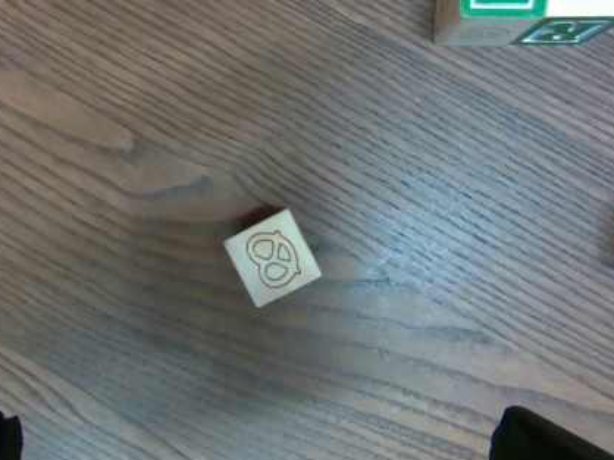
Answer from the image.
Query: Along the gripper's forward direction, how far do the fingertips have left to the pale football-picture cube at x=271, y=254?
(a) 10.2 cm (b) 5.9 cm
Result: a
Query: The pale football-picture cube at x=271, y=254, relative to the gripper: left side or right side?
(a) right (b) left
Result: a
